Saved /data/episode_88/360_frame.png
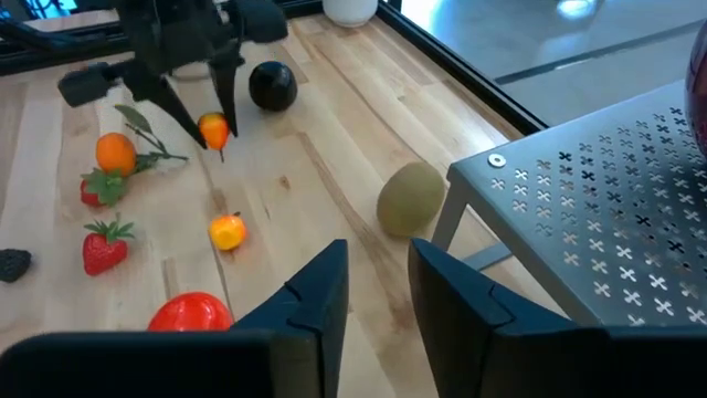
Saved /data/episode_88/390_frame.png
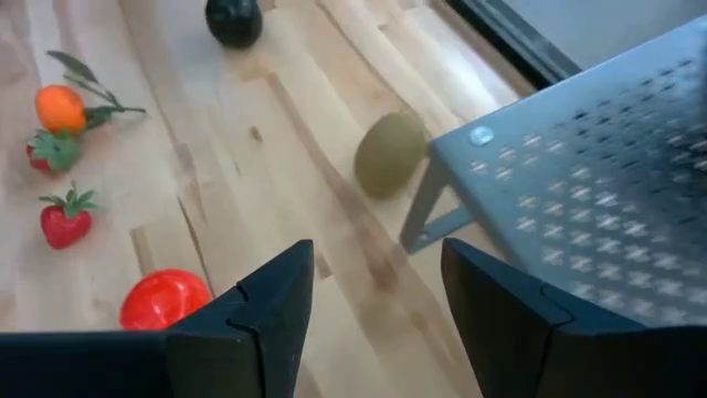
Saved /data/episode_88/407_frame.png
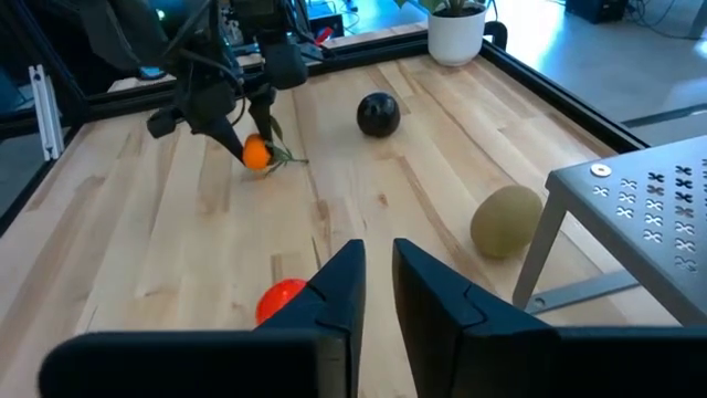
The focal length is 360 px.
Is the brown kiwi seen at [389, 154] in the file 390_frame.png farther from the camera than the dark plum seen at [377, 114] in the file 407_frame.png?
No
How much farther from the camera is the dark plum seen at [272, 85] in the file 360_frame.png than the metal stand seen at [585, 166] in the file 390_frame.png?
25 cm
